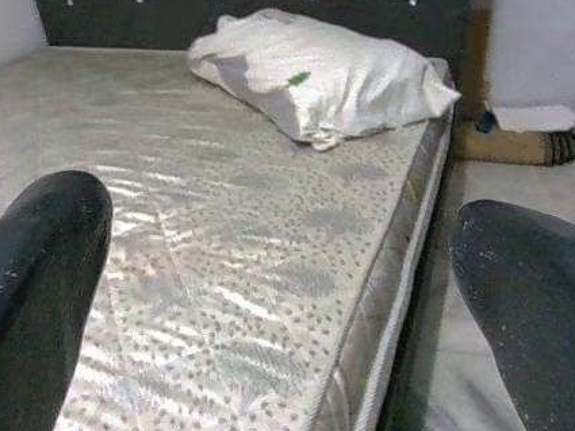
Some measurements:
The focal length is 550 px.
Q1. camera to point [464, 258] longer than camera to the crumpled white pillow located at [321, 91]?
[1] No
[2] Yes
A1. [1] No

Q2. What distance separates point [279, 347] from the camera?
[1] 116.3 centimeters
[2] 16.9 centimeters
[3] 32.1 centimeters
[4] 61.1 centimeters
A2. [4] 61.1 centimeters

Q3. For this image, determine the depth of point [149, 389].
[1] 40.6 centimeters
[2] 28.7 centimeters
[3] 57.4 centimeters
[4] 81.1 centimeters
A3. [3] 57.4 centimeters

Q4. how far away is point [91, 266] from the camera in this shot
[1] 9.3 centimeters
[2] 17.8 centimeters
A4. [1] 9.3 centimeters

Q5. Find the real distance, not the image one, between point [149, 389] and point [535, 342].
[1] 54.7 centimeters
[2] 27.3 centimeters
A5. [1] 54.7 centimeters

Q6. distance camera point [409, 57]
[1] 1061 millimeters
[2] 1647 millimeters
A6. [1] 1061 millimeters

